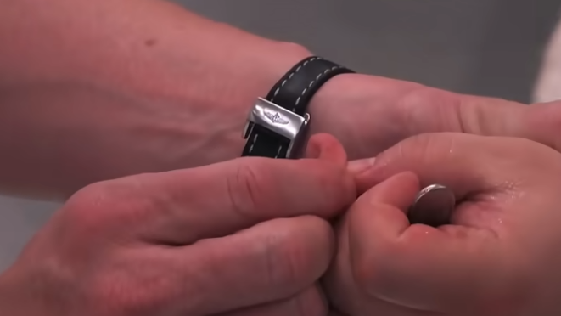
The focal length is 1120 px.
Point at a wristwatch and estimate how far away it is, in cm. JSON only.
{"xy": [287, 110], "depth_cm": 37.9}
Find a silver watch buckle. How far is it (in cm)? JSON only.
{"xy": [279, 124], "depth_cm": 37.6}
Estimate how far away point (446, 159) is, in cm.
31.2
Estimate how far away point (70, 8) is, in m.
0.410
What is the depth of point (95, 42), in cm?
40.6
